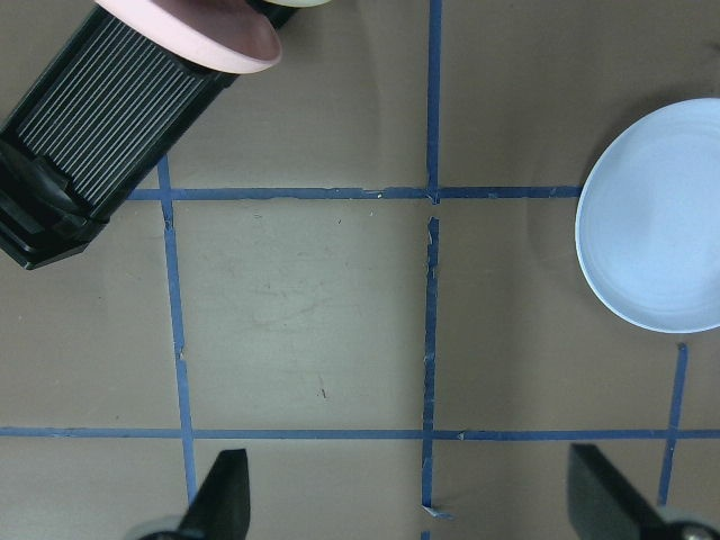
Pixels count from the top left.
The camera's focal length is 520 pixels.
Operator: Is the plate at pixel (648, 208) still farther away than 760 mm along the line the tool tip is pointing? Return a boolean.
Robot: False
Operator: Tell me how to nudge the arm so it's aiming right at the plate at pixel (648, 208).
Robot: Right 237 mm, up 79 mm.
